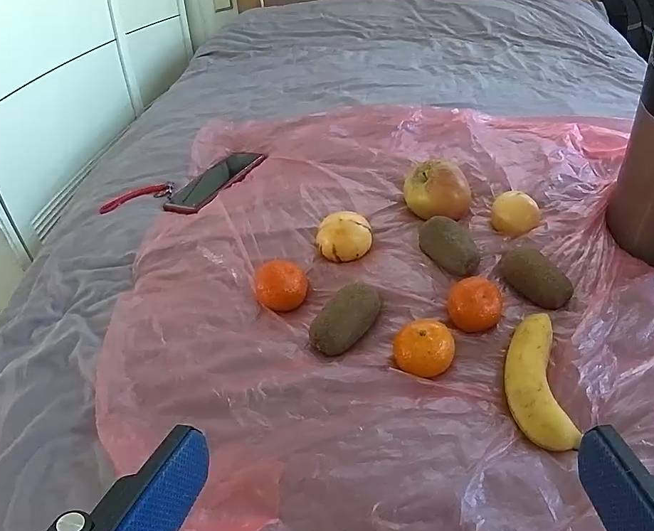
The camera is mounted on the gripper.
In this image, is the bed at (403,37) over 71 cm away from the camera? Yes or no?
Yes.
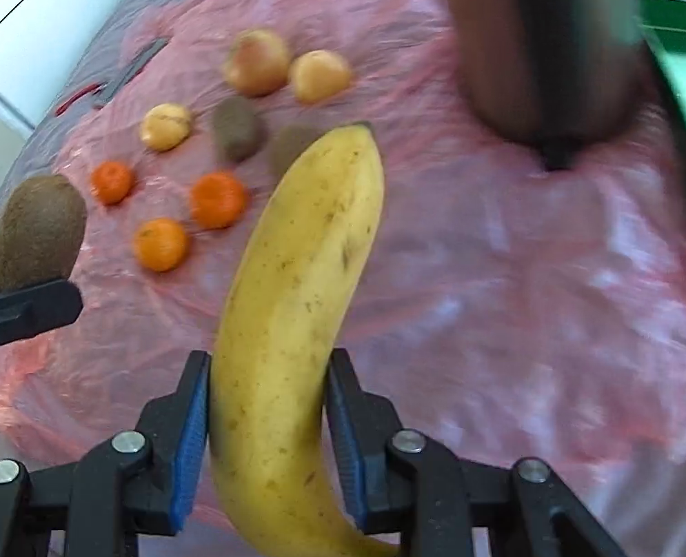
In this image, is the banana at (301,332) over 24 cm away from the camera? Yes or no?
No.
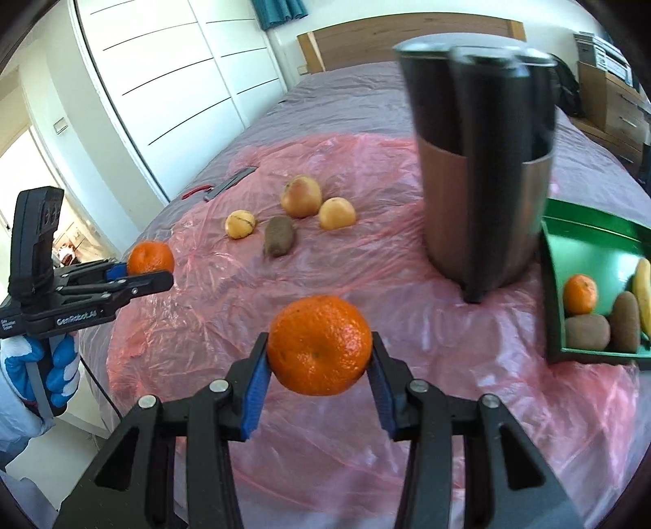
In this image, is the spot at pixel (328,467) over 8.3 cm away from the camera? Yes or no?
Yes.
